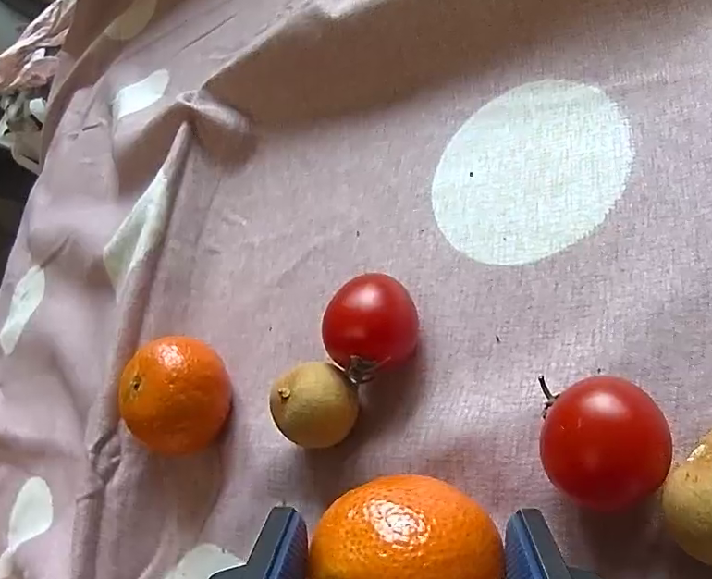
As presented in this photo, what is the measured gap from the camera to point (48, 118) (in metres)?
0.528

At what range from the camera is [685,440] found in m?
0.109

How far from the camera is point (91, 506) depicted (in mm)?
193

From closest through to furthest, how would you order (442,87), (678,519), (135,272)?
(678,519) → (442,87) → (135,272)

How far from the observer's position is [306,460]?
17.4 centimetres

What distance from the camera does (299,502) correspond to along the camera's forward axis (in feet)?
0.556

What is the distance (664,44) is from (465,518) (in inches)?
6.20

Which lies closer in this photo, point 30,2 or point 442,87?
point 442,87

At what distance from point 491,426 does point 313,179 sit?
13.4 centimetres

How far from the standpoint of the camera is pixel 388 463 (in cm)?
15.6

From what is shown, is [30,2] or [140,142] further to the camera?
[30,2]

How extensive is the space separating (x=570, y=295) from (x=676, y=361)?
35 millimetres

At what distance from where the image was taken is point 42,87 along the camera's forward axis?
0.603m

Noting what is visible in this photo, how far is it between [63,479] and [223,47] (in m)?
0.283

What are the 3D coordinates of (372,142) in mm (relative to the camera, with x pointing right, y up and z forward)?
(6, 58, 222)

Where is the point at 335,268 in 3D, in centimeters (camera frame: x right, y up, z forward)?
(-0.7, 0.7, 20.4)

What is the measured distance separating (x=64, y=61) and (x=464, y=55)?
0.528 meters

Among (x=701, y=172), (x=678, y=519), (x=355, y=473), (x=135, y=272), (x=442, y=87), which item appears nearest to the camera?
(x=678, y=519)

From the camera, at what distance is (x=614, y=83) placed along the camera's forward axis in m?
0.163

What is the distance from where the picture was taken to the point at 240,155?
0.264 m

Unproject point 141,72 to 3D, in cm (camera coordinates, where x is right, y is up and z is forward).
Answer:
(-18.0, 18.5, 43.1)

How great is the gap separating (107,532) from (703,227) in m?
0.225
